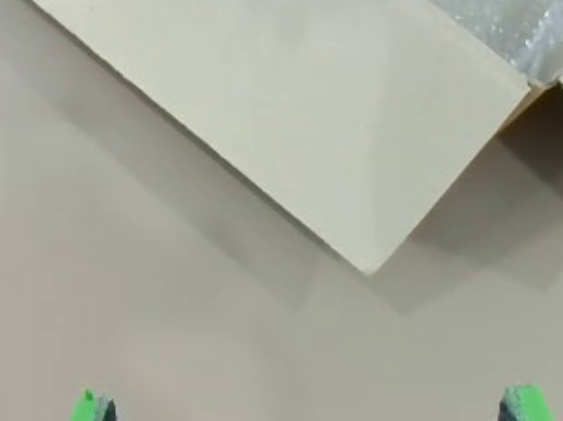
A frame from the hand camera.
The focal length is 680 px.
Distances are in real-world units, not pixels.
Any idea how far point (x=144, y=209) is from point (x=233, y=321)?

Approx. 8.4 centimeters.

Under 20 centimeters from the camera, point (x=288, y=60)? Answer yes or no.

No.

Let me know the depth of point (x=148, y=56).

Approx. 36.0 centimeters.

